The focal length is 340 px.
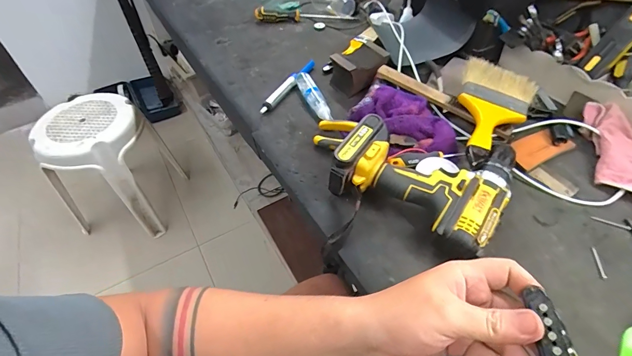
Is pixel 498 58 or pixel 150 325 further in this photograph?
pixel 498 58

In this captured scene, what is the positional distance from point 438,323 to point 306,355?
0.13 metres

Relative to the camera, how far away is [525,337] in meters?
0.25

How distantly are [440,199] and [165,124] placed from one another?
68.61 inches

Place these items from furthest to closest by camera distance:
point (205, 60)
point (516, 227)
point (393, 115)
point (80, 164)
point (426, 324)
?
point (80, 164), point (205, 60), point (393, 115), point (516, 227), point (426, 324)

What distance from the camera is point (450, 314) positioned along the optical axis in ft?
0.87

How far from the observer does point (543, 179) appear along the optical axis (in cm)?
48.5

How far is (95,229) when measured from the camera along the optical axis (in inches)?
55.55

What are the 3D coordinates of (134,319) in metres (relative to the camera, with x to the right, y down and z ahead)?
(-0.188, 0.147, 0.351)

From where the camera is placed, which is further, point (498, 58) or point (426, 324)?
point (498, 58)

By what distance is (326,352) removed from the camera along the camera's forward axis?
31.8 cm

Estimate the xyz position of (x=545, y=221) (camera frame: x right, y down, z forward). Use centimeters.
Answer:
(29.6, 5.6, 44.0)

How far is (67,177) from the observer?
131.8 cm

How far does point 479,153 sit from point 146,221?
1206mm

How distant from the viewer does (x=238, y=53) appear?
2.466ft

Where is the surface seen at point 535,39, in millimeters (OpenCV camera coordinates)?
(373, -235, 577)

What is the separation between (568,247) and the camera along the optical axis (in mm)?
411

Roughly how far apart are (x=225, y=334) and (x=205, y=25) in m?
0.76

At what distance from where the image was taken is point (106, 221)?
148.1 centimetres

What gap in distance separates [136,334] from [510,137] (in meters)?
0.56

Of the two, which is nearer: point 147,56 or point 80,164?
point 80,164

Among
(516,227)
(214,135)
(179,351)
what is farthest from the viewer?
(214,135)

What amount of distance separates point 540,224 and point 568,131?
19.4 centimetres
